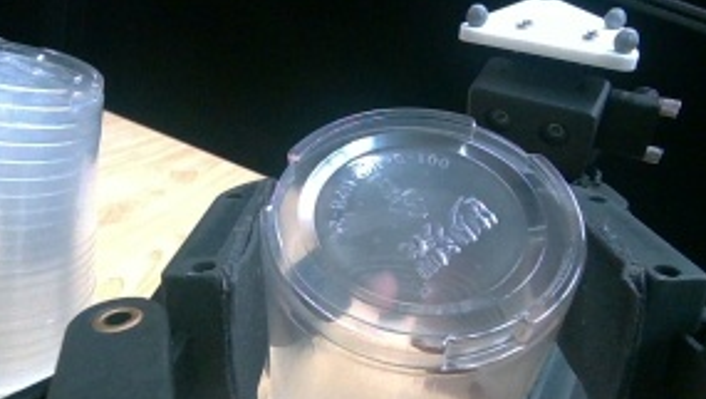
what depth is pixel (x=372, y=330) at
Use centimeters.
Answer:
~7.6 centimeters.
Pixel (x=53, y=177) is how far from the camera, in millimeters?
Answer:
~158 millimeters.
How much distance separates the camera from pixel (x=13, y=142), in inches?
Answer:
~5.8 inches.
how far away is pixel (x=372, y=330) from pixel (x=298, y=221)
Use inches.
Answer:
~0.9 inches.
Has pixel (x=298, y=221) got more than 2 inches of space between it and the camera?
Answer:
Yes.
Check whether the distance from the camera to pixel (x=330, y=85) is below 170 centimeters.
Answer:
Yes.
